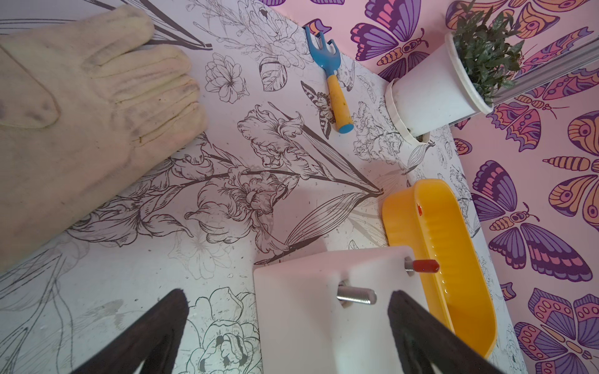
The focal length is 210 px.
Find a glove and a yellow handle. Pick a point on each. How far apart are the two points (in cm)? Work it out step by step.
Glove: pixel (100, 111), depth: about 17.3 cm
Yellow handle: pixel (344, 121), depth: about 34.0 cm
Offset across the image: about 24.8 cm
Depth offset = 34.0 - 17.3 = 16.7 cm
Distance = sqrt(offset across the image^2 + depth offset^2) = sqrt(24.8^2 + 16.7^2) = 29.9 cm
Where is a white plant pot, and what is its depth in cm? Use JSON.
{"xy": [435, 96], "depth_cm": 41.1}
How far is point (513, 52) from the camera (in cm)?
37.4
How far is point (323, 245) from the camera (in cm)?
27.3
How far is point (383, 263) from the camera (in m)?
0.159
